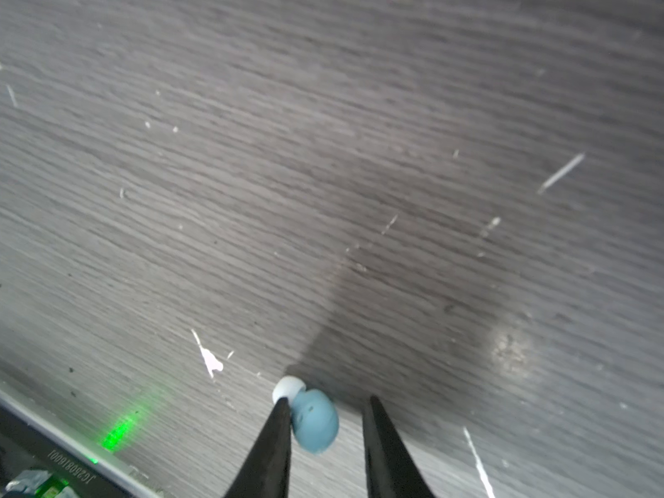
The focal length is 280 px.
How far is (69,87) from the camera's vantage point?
9.5cm

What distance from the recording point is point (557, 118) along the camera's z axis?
61 mm

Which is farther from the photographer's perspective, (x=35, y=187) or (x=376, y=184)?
(x=35, y=187)

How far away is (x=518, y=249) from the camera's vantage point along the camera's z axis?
7.0 centimetres

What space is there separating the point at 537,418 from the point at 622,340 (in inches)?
1.19

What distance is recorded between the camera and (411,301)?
0.082m

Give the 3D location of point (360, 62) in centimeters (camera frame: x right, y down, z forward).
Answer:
(0.7, -4.3, 6.9)

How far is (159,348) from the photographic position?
0.391 ft

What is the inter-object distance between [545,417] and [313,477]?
0.089m

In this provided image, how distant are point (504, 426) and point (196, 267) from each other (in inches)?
4.42

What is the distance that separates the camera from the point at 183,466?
13.9 centimetres

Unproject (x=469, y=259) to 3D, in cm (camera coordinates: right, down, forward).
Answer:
(3.7, 0.3, 7.4)

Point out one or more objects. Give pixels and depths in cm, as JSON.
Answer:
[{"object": "blue earbud", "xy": [314, 420], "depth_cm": 8.8}]

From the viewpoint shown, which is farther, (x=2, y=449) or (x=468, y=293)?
(x=2, y=449)

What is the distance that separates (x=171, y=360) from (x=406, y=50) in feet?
0.440

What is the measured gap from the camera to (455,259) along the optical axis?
75mm

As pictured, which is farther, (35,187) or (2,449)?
(2,449)

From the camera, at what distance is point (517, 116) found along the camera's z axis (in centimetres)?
6.3
